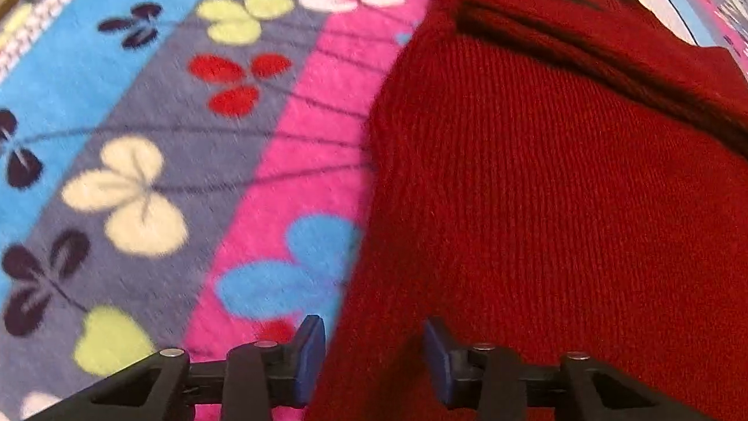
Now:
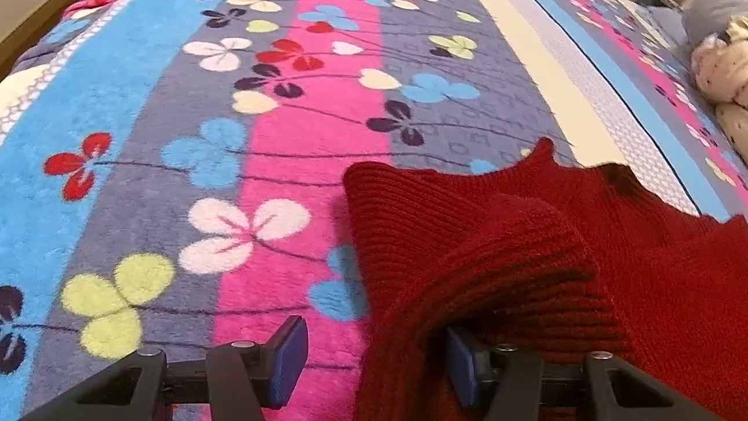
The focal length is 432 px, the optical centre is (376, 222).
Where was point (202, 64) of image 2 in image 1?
out of view
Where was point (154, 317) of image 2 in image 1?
[272, 27]
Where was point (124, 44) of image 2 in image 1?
out of view
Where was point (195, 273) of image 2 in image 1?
[310, 10]
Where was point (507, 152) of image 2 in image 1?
hidden
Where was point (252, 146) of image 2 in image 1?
out of view
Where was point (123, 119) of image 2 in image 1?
out of view
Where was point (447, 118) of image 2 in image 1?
out of view
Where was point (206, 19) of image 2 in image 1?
out of view
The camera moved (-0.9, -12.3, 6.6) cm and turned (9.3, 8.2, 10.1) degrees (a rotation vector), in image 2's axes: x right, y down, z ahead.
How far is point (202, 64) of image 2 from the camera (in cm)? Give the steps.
Match in image 1: out of view, so can't triangulate
Estimated depth ≈ 36.9 cm
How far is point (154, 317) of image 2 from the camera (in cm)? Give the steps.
Match in image 1: (272, 27)
Lens distortion: too large to triangulate
Estimated depth ≈ 20.6 cm
